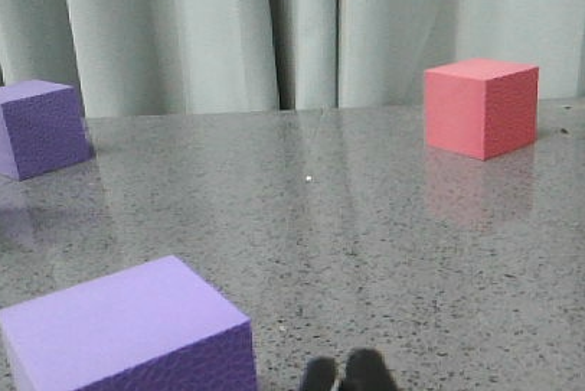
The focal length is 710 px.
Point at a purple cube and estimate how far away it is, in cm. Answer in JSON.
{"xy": [133, 367], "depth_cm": 19.7}
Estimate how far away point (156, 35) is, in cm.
71.2
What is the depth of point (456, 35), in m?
0.71
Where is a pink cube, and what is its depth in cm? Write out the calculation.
Location: (481, 101)
Opposite edges: (425, 109), (536, 109)
Apparent size = 536 - 425 = 111 px
Actual size: about 8.4 cm
Distance from the camera = focal length * actual size / apparent size = 710 * 8.4 / 111 = 53.7 cm
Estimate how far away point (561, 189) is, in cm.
46.5
